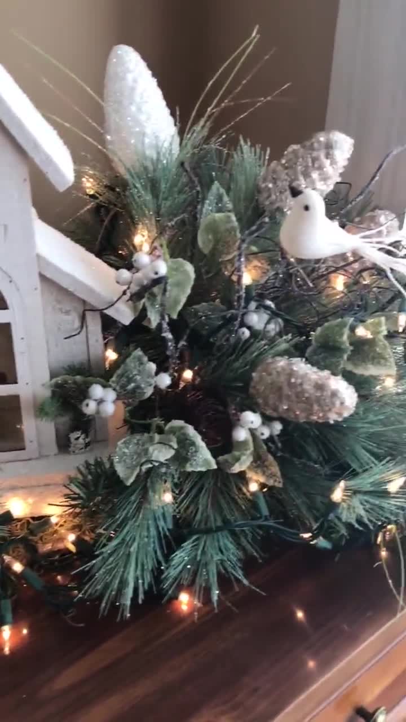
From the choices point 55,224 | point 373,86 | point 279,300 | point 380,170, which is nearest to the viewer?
point 380,170

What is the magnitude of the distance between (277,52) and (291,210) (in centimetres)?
73

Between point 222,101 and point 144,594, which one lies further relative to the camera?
point 222,101

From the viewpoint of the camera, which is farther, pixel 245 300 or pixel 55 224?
pixel 55 224

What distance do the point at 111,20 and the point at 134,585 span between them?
965mm

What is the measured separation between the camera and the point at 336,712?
0.64m

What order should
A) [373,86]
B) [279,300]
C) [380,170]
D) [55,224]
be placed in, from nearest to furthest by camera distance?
[380,170], [279,300], [373,86], [55,224]

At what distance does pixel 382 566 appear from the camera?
2.28ft

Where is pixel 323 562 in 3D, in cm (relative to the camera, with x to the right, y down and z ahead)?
(13, 21, 69)

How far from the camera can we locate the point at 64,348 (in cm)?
64

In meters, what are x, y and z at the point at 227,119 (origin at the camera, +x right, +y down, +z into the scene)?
(0.05, -0.48, 1.33)

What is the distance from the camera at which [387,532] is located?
0.73 m

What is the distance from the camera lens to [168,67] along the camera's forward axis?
4.10 ft

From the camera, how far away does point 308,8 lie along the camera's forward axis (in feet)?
3.57

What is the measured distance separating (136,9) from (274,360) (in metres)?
0.87

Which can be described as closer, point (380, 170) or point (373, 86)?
point (380, 170)

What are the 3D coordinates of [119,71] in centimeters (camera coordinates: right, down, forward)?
(-8, -29, 67)

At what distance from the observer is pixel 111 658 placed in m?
0.58

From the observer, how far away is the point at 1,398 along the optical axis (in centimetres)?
66

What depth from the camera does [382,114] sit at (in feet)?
3.13

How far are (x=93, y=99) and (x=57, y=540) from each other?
0.85 m

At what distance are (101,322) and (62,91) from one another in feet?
2.23

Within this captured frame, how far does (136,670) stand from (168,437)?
0.66ft
